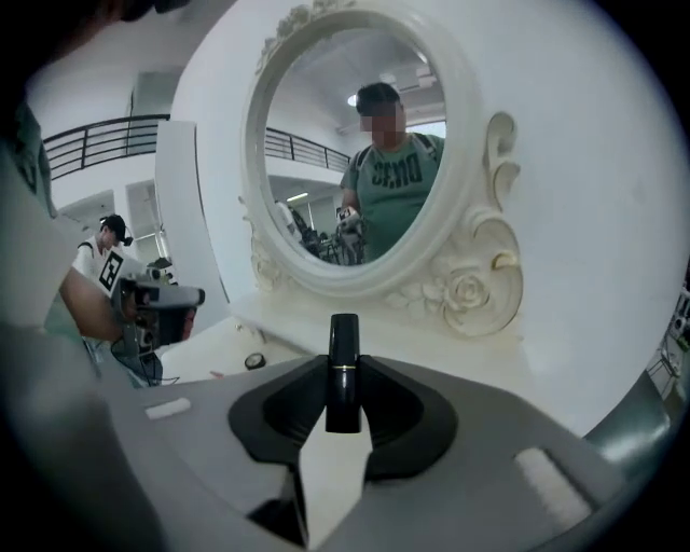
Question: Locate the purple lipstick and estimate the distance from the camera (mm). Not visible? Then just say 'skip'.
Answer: skip

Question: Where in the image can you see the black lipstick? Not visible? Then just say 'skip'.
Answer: <343, 372>

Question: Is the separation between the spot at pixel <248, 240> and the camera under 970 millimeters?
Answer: yes

